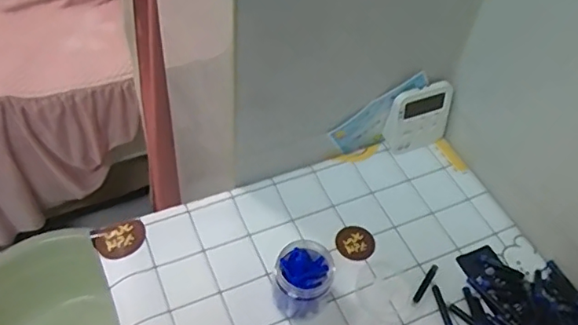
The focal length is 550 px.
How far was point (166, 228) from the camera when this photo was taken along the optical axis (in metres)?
0.553

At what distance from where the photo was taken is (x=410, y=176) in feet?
2.073

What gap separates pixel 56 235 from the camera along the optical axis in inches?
45.72

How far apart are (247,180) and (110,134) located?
56.7cm

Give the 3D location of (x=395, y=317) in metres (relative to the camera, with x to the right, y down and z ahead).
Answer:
(0.100, 0.146, 0.515)

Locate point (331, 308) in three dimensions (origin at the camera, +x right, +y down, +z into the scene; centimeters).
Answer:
(3.9, 13.7, 51.3)

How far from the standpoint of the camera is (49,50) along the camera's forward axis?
1063 mm

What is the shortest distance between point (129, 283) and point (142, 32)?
1.711 ft

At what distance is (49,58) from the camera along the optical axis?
1058 mm

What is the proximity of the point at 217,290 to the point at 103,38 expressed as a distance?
0.752 metres

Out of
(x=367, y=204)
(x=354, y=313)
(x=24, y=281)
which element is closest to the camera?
(x=354, y=313)

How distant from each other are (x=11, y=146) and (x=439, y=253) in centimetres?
79.6

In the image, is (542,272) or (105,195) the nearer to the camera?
(542,272)

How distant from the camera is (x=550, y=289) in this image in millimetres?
543

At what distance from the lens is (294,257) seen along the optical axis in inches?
19.37

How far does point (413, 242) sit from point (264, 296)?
0.167m

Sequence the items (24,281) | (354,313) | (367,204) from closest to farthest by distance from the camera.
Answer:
(354,313), (367,204), (24,281)

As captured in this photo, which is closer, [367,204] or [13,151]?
[367,204]

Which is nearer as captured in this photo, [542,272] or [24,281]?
[542,272]

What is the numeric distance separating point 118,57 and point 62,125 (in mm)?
194

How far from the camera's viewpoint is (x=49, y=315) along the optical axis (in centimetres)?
120.2

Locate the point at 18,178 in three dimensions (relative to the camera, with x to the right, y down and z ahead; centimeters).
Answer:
(-52.8, 3.1, 107.0)

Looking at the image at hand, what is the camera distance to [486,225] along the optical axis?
59.5 cm
